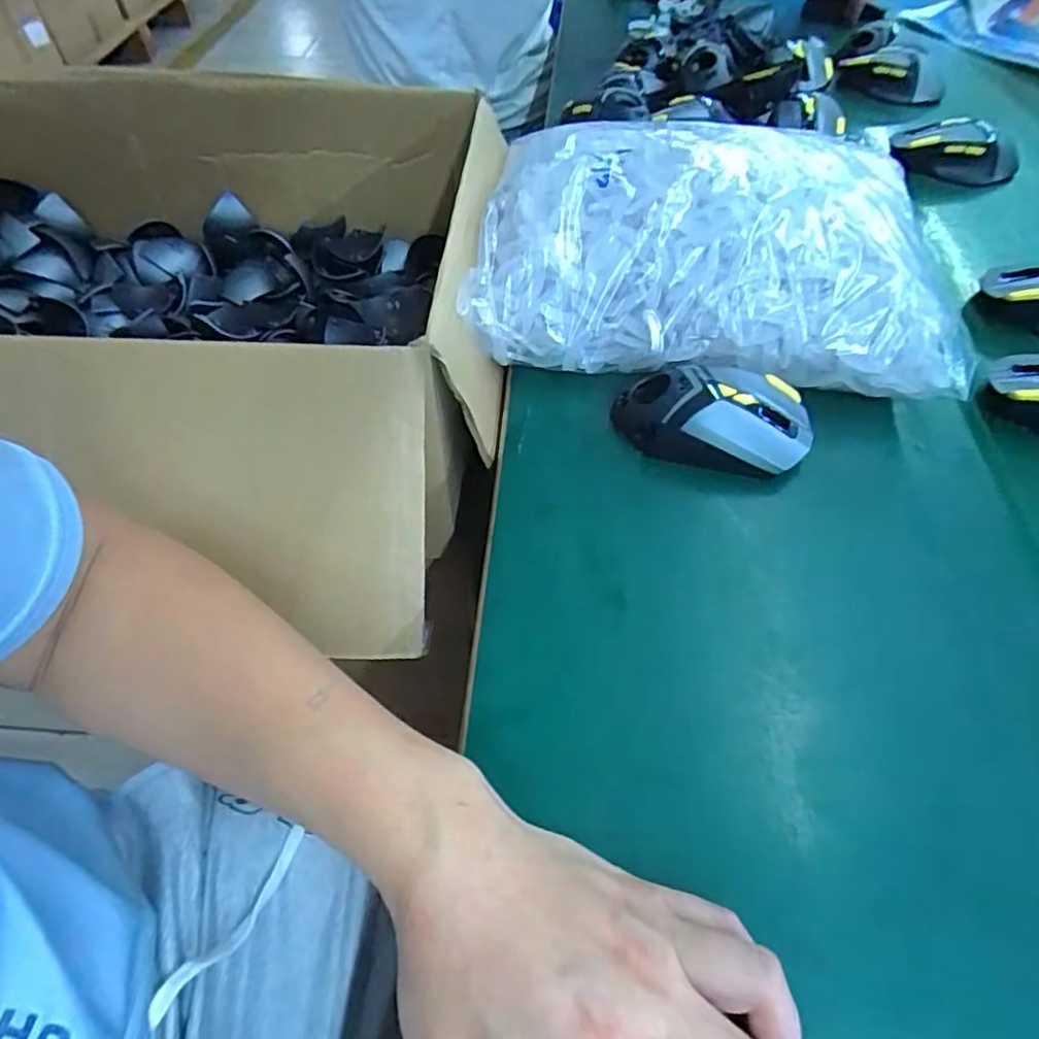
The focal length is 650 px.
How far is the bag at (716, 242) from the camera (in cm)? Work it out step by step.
Opposite edges: (458, 298), (971, 341)
Actual size ≈ 35.7 cm
Size in pixels = √((971 − 458)² + (341 − 298)²) = 515 px
Distance = focal length × actual size ÷ size in pixels = 650 × 35.7 ÷ 515 = 45.1 cm
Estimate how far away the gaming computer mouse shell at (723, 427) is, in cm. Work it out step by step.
Opposite edges: (613, 401), (812, 436)
Actual size ≈ 12.8 cm
Size in pixels = √((812 − 613)² + (436 − 401)²) = 202 px
Distance = focal length × actual size ÷ size in pixels = 650 × 12.8 ÷ 202 = 41.2 cm
